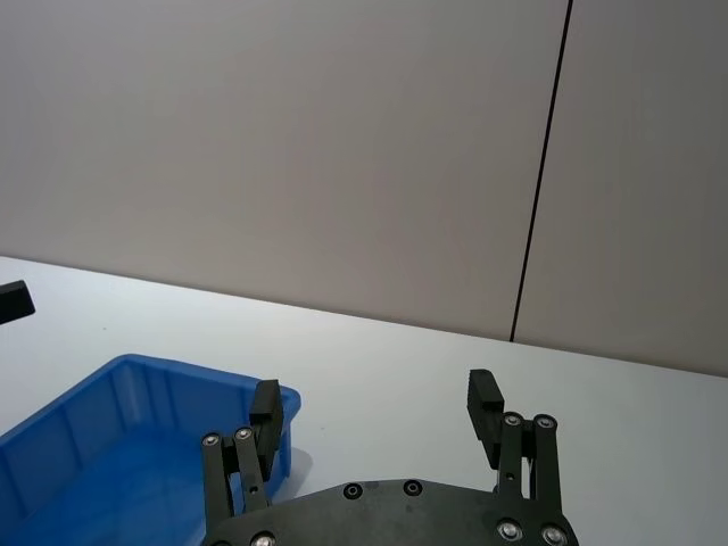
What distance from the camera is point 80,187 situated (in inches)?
26.36

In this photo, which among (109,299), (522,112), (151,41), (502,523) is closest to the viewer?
(502,523)

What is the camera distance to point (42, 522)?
320 mm

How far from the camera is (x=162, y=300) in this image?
639 mm

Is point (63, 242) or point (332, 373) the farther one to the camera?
point (63, 242)

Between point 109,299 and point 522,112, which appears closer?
point 522,112

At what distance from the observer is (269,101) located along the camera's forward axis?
0.547 metres

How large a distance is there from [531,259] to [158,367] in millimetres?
414

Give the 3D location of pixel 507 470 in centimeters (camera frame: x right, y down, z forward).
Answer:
(4.2, 5.6, 12.7)

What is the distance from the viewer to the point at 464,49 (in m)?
0.465

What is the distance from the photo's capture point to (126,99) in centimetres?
59.4

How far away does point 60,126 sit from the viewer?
2.080 feet

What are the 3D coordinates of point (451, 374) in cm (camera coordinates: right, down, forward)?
(10.0, 11.4, 50.5)

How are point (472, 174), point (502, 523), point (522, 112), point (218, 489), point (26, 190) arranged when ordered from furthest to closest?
point (26, 190) → point (472, 174) → point (522, 112) → point (218, 489) → point (502, 523)

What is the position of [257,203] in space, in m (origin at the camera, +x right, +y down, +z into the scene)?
(-0.140, -0.095, 0.603)

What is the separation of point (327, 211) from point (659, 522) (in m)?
0.454

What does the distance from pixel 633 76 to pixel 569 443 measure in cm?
35.6

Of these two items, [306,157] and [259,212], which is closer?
[306,157]

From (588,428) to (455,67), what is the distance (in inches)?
15.38

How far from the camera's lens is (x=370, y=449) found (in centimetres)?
40.0

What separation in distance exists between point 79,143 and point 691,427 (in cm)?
82.9

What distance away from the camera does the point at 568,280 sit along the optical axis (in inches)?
20.69

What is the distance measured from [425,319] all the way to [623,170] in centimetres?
28.7
